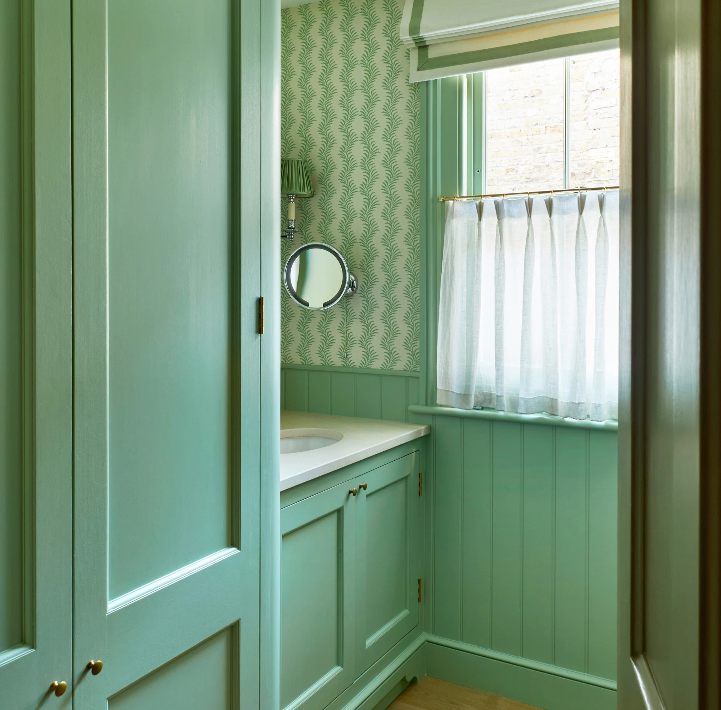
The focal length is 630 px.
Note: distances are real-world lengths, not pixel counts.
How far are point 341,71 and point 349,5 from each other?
0.25 m

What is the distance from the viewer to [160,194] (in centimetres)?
98

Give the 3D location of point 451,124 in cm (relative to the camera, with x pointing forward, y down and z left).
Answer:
(228, -83, -33)

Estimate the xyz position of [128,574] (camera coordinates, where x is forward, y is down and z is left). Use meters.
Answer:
(0.95, 0.33, 0.35)

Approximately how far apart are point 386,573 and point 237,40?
1.68 metres

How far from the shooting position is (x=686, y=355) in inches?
16.1

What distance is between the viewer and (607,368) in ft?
6.70

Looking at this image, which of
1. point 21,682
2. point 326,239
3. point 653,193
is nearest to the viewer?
point 653,193

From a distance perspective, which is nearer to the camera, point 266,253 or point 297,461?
point 266,253

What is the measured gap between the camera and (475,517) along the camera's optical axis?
2312mm

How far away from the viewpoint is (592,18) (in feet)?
6.58

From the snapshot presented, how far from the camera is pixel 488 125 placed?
2.26 meters

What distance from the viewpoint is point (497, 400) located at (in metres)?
2.24

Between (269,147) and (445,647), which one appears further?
(445,647)

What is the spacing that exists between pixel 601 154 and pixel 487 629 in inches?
67.2

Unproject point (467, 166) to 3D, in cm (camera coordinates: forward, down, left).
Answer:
(229, -68, -39)

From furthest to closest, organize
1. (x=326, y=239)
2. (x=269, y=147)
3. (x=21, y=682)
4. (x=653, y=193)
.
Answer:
(x=326, y=239) → (x=269, y=147) → (x=21, y=682) → (x=653, y=193)

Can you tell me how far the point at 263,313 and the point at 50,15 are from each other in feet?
1.84

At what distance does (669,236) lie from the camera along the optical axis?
0.47 m

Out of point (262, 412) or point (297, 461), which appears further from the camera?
point (297, 461)

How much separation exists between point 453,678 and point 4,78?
2343mm

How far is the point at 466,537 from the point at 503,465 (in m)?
0.31

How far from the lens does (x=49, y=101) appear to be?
31.5 inches
